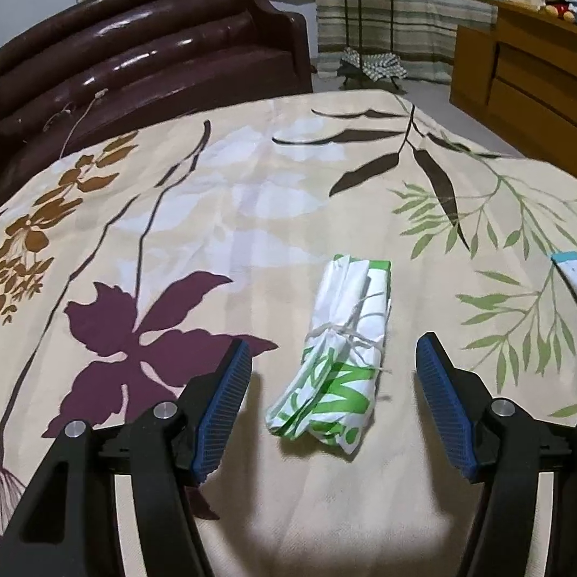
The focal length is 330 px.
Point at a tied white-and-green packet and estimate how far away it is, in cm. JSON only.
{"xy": [329, 399], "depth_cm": 10.3}
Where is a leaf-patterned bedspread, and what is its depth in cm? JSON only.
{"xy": [110, 284], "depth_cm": 16.4}
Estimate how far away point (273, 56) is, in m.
1.403
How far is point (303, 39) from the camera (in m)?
1.417
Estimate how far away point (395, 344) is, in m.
0.138
